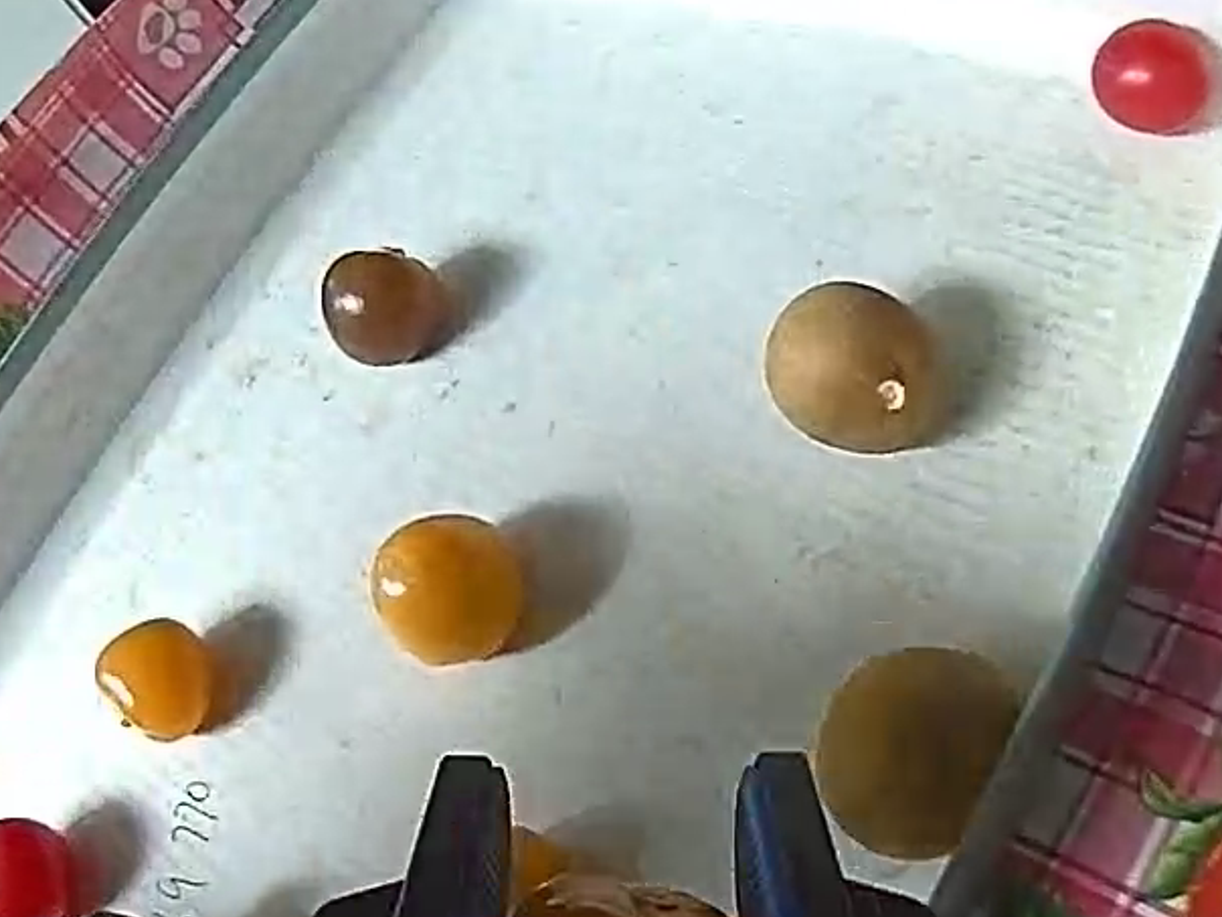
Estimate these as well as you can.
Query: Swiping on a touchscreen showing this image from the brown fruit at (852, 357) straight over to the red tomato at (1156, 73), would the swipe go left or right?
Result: right
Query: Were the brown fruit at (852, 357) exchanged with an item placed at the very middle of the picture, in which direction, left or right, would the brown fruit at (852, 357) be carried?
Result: left
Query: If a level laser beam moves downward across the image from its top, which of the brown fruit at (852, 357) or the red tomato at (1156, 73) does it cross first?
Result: the red tomato
